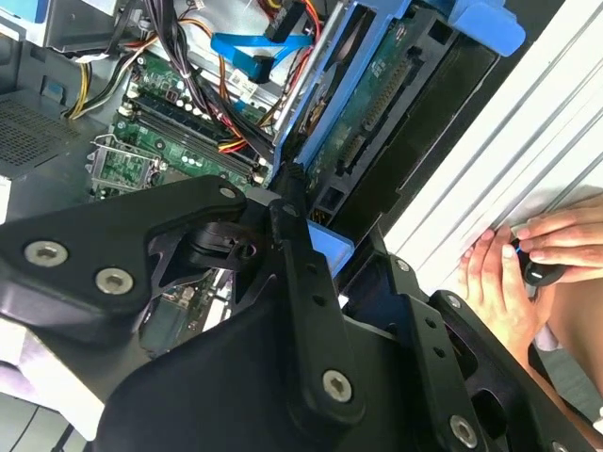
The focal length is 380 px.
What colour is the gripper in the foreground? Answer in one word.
Black
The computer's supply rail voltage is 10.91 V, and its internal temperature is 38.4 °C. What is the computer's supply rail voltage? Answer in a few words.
10.91 V
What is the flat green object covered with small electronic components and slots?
It is a computer circuit board.
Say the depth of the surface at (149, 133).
39.8 centimeters
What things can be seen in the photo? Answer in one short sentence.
An open computer case with a green circuit board, wires and blue plastic parts, a black gripper, a ridged white surface and a person's hands.
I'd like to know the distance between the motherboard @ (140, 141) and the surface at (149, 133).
1.5 centimeters
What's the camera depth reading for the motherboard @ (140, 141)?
40.3 centimeters
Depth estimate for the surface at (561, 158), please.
41.4 centimeters
